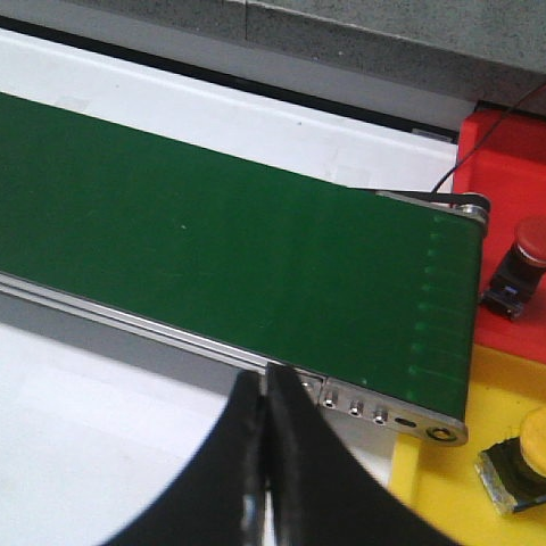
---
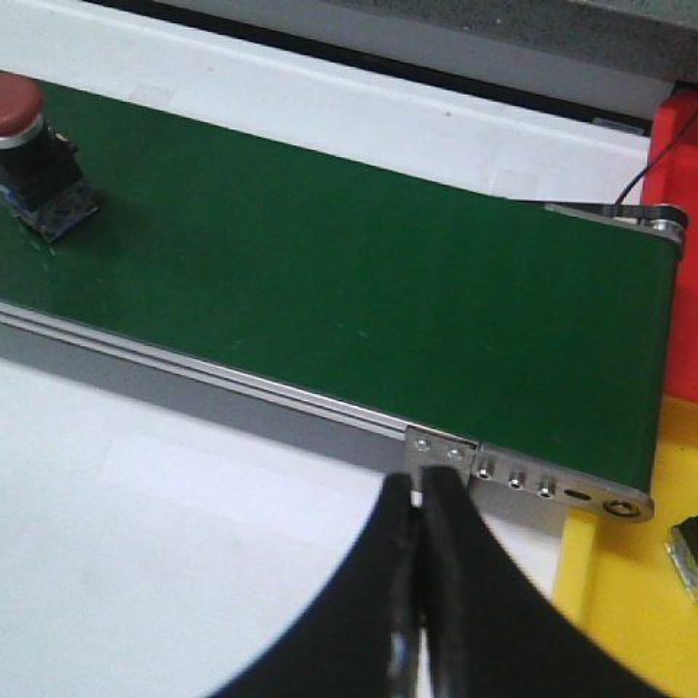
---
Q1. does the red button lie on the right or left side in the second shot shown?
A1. left

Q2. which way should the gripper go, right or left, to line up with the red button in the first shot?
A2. right

